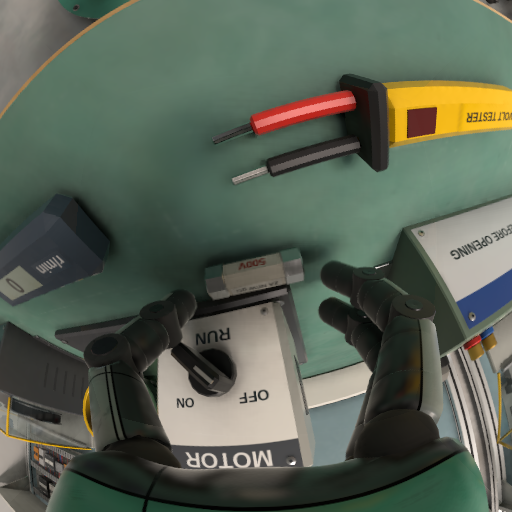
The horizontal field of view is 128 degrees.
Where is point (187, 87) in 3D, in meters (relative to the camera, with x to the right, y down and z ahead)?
(-0.025, -0.062, 0.066)

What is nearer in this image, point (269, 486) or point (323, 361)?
point (269, 486)

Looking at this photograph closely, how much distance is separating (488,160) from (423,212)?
0.075 m

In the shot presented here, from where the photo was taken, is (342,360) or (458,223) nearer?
(458,223)

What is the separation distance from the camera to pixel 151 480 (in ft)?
0.071

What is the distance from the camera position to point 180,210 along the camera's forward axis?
4.27 inches

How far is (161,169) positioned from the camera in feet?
0.295

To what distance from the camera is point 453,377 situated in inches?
16.33

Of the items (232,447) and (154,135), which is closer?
(154,135)

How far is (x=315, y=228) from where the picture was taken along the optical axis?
0.131 meters

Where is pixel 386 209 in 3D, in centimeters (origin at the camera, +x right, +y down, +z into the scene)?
(8.2, -2.9, 12.6)

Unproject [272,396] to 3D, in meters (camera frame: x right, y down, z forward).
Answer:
(0.010, 0.082, 0.116)

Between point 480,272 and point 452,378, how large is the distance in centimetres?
61.6

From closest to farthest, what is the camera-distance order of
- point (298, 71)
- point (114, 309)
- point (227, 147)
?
point (298, 71)
point (227, 147)
point (114, 309)

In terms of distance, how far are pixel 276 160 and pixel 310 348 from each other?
312 mm

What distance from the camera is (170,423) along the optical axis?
0.115 meters

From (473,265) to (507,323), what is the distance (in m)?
0.217

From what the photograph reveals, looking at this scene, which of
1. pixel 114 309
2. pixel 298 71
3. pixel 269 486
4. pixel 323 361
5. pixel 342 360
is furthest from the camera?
pixel 342 360

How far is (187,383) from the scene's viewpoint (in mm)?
132

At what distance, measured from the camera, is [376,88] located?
5.1cm

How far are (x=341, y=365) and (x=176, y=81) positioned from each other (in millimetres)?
627

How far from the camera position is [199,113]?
7.5 cm

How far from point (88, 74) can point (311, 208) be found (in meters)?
0.123
